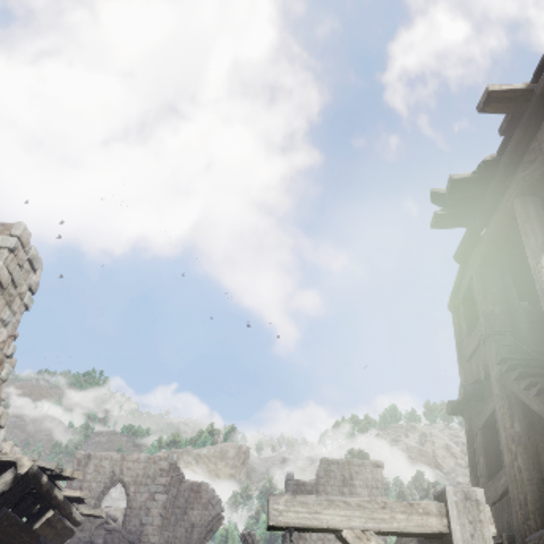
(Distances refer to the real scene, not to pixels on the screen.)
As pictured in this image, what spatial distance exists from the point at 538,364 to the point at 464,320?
3.10m

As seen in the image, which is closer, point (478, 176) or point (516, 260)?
point (478, 176)

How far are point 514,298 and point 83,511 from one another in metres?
11.9

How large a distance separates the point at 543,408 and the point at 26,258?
11803 mm

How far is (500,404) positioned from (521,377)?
82 cm

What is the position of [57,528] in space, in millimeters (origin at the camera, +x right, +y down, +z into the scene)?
(-4989, 5964, 13378)

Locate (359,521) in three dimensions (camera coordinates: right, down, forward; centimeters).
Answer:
(61, 165, 359)

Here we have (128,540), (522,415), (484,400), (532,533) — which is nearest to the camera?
(532,533)

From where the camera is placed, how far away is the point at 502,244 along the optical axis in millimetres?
9225

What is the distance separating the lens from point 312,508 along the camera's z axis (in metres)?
3.62

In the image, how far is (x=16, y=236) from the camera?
12.6m

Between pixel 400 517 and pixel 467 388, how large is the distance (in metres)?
7.09

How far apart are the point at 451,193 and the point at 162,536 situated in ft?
95.3

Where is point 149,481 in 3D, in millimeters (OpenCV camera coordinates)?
(-7088, 12197, 32765)

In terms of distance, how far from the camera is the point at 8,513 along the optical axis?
10920 mm

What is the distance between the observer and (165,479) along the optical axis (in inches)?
1289

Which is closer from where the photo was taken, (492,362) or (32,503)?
(492,362)

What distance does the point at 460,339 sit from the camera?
11529 millimetres

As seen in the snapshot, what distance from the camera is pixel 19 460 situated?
34.2ft

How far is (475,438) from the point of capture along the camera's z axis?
33.7ft

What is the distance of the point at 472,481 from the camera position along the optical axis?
395 inches

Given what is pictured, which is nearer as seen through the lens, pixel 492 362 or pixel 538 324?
pixel 492 362

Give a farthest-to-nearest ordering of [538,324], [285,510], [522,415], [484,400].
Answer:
[538,324] → [484,400] → [522,415] → [285,510]
